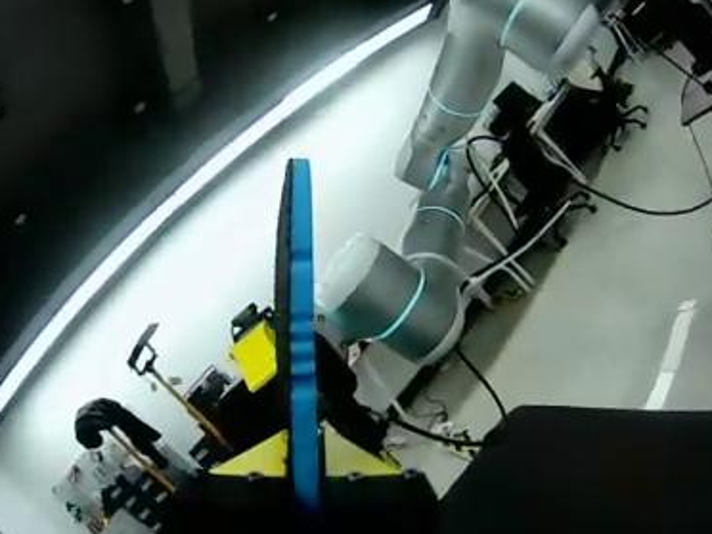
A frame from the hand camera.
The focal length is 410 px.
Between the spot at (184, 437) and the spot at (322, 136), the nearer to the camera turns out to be the spot at (184, 437).
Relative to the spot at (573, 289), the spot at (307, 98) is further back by 105 cm.
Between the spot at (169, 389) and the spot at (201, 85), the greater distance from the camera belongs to the spot at (201, 85).
